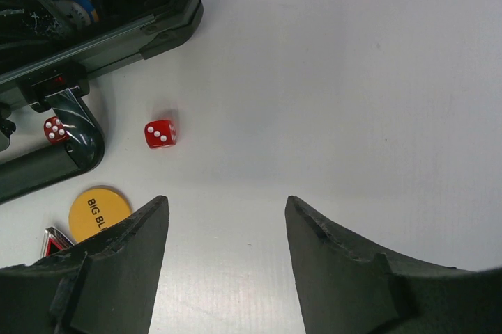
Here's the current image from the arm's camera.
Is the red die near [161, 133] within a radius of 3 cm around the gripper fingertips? No
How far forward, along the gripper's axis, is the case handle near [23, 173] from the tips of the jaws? 4.5 cm
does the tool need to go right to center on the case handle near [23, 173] No
